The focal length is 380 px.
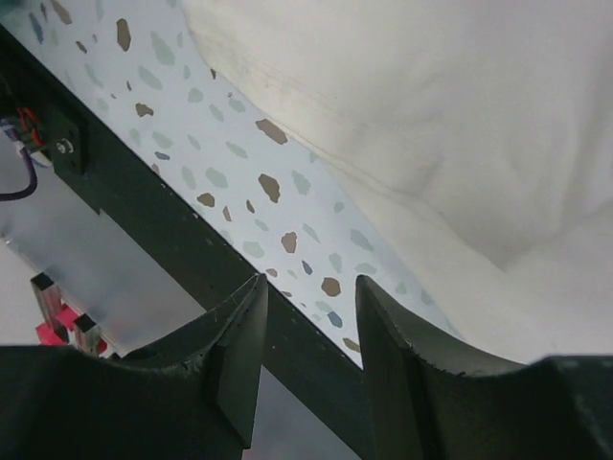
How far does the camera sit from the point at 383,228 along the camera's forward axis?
200 mm

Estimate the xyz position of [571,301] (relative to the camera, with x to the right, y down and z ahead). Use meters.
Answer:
(0.114, 0.029, 0.165)

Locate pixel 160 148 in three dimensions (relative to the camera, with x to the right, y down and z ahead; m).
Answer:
(-0.112, -0.064, 0.273)

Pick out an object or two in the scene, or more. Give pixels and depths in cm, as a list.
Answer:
- dark rail (144, 230): 35.1 cm
- cream shirt (431, 105): 15.1 cm

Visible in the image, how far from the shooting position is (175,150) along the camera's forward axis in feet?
0.87

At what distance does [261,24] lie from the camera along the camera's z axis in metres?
0.17

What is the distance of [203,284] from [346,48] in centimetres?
25.2

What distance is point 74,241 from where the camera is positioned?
1.590 ft

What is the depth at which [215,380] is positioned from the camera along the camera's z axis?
0.07 meters

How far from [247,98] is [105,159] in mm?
185

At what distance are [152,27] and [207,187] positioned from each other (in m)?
0.10

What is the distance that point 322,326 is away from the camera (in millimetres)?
287

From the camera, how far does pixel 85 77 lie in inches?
10.78

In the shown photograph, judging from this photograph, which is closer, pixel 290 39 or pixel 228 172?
pixel 290 39

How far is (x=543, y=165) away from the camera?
13.9cm

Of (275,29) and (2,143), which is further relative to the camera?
(2,143)

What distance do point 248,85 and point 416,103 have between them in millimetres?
91
